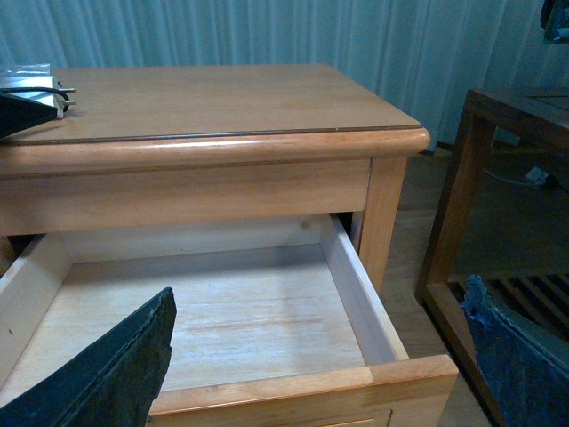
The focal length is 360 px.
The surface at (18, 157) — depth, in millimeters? About 286 mm from the camera.
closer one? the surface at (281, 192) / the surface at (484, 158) The surface at (281, 192), by the look of it.
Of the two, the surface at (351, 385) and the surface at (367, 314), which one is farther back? Looks like the surface at (367, 314).
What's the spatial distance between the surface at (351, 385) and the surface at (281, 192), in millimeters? Somewhere around 191 mm.
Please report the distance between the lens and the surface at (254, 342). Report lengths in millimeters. The camera is 359 mm from the surface at (254, 342).
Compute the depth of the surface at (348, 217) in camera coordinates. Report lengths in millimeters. 413 mm, roughly.
